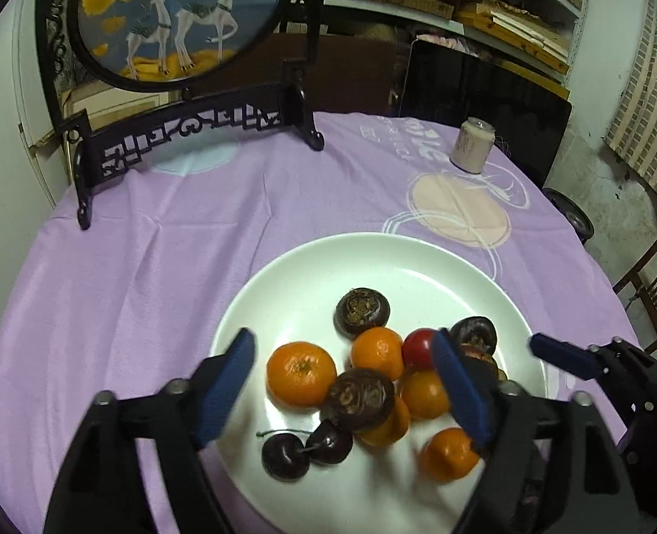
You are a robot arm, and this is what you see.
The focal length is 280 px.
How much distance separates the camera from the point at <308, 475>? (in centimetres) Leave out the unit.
14.3
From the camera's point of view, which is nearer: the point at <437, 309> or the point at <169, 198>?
point at <437, 309>
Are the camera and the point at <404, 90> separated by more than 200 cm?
no
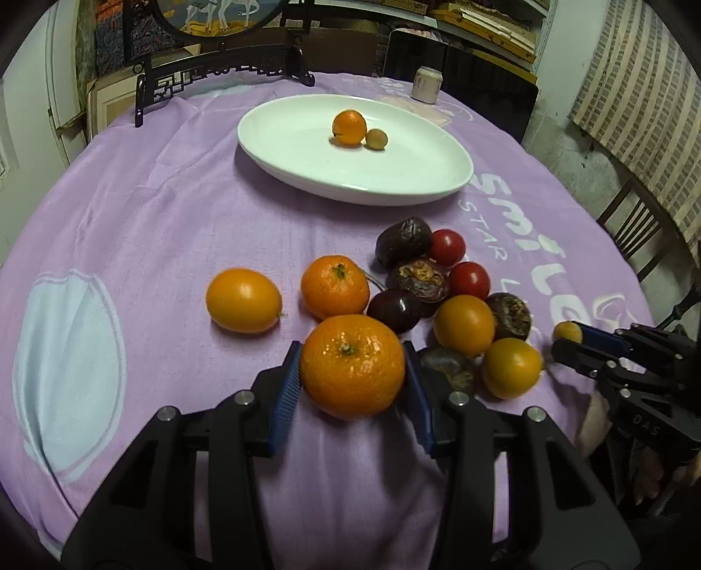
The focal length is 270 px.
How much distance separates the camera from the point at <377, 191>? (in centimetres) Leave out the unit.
18.1
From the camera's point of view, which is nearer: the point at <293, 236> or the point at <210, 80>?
point at <293, 236>
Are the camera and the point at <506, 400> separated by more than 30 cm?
no
